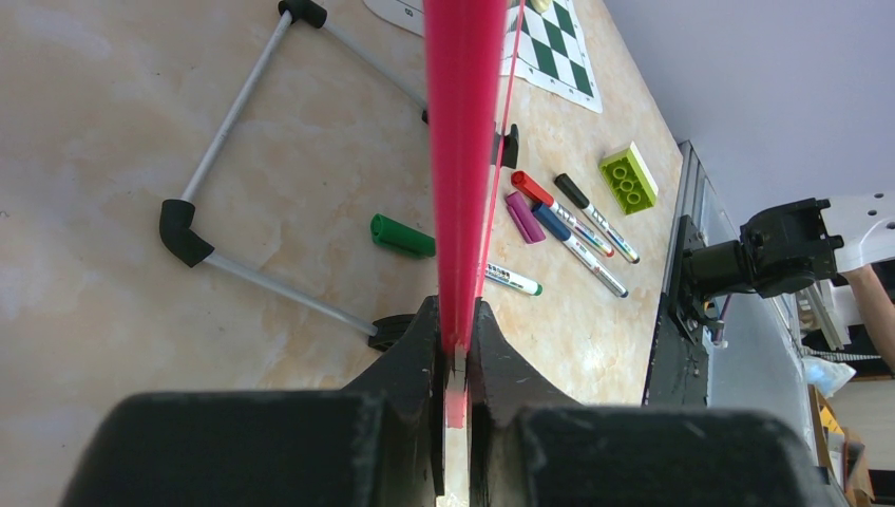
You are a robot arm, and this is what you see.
viewer distance to the purple cap seen at (517, 206): 34 centimetres
the purple cap seen at (517, 206) left/right of gripper: right
